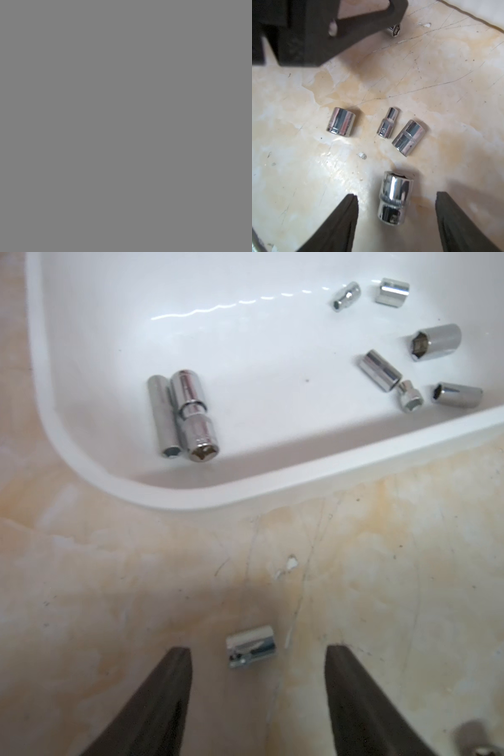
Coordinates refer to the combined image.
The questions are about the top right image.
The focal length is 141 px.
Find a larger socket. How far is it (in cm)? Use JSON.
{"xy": [395, 198], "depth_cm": 10.0}
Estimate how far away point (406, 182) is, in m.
0.103
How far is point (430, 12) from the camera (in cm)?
15.5
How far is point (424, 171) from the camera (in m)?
0.122
